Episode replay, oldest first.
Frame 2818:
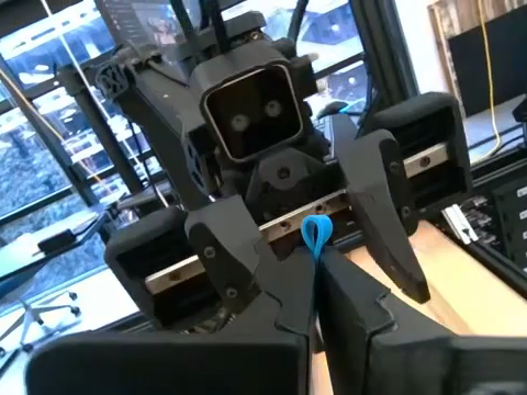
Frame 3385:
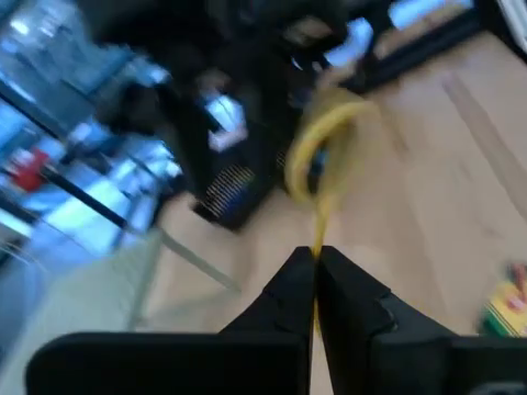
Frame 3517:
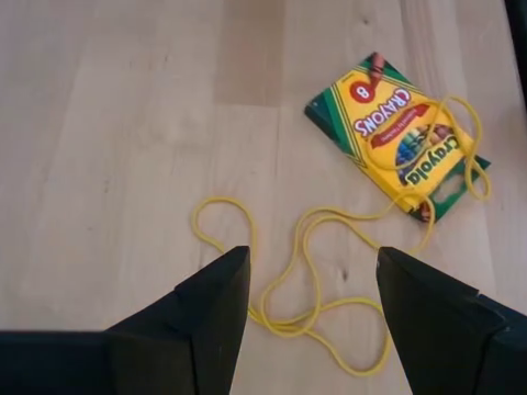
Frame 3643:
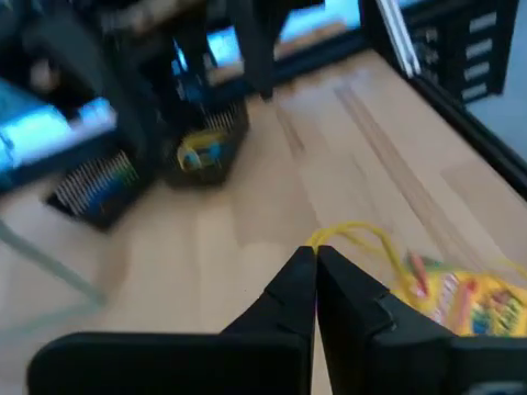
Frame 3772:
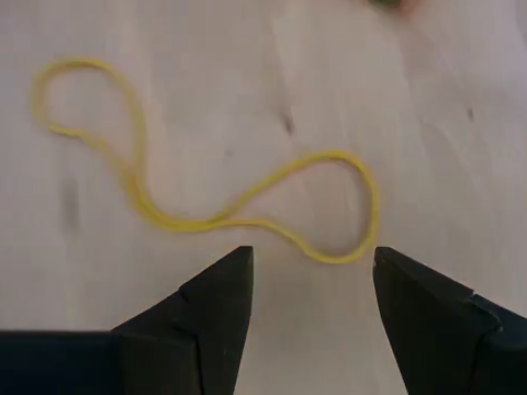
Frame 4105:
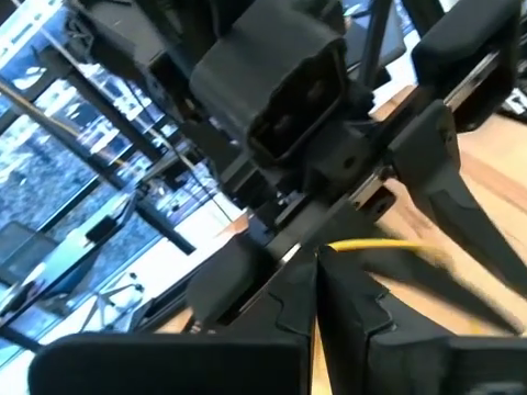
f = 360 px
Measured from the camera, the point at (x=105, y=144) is 331.3 centimeters away.
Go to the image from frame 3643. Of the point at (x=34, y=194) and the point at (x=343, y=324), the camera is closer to the point at (x=343, y=324).
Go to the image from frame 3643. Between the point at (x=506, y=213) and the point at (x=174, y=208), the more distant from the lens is the point at (x=174, y=208).
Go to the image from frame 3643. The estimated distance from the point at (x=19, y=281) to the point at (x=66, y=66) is 43.8 centimeters.
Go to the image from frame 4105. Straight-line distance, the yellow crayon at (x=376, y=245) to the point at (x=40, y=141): 374.1 centimeters.
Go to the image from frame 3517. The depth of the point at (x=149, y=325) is 6.0 centimeters.
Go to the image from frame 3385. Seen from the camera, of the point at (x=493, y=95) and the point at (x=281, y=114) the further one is the point at (x=493, y=95).
